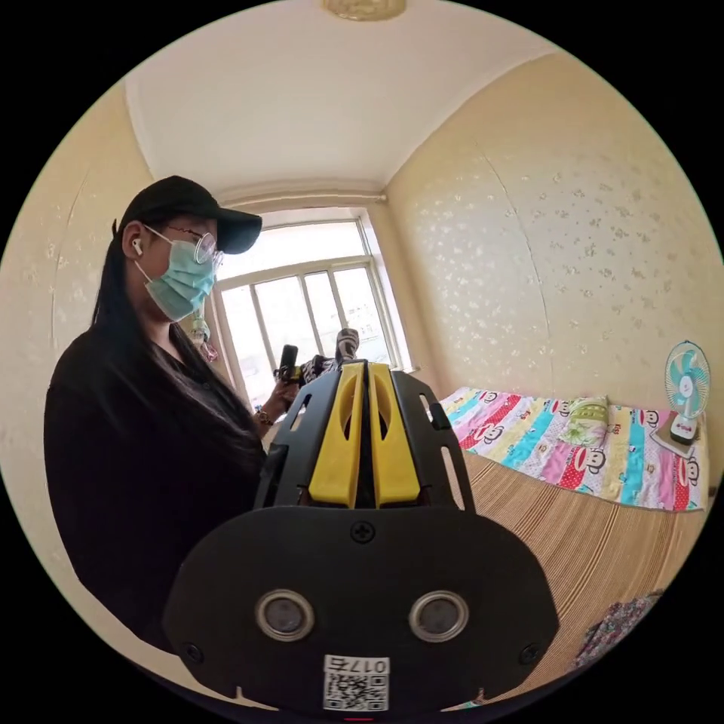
**Question:** From the camera's viewpoint, is point [470, 287] closer in than point [512, 496]? Write 1 for yes and 0 for no.
**Answer:** 0

**Question:** From the camera's viewpoint, is point [253, 314] closer in than point [482, 200]? Write 1 for yes and 0 for no.
**Answer:** 0

**Question:** From the camera's viewpoint, is point [526, 323] closer in than point [517, 482]? Write 1 for yes and 0 for no.
**Answer:** 0

**Question:** Please tell me the depth of point [320, 194] as seen from the camera.
**Answer:** About 1.606 m.

**Question:** how far point [482, 200] from point [253, 314]
**Answer:** About 2.056 m.

